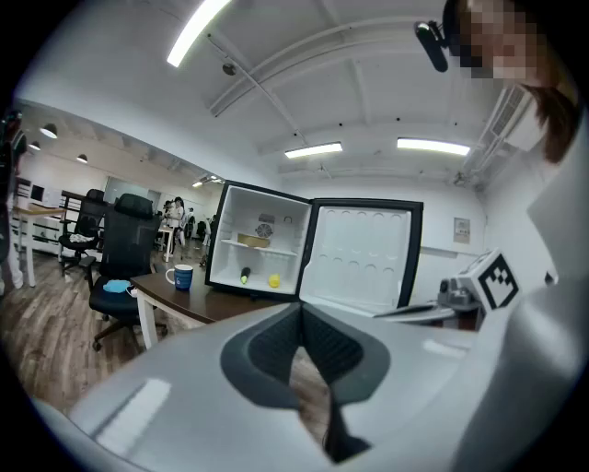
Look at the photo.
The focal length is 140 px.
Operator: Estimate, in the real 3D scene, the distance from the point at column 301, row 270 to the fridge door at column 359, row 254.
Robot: 245 millimetres
